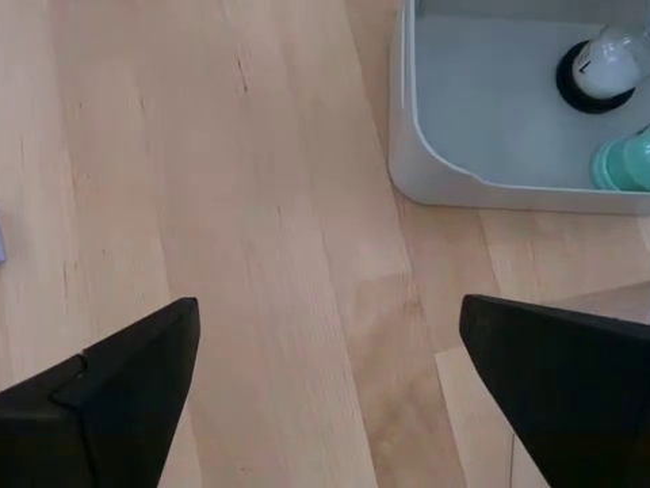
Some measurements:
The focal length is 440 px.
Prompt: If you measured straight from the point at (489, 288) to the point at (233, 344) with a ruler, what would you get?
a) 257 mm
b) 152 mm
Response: b)

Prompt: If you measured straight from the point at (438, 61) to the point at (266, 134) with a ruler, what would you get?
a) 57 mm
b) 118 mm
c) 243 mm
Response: b)

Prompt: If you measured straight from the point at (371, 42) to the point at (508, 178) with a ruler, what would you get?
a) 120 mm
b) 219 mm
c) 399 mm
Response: a)

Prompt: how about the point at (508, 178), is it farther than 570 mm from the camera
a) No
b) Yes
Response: a)

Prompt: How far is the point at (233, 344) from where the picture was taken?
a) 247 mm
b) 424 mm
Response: a)

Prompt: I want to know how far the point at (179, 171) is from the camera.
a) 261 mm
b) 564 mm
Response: a)

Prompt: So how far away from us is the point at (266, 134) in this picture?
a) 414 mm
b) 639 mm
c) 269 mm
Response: c)

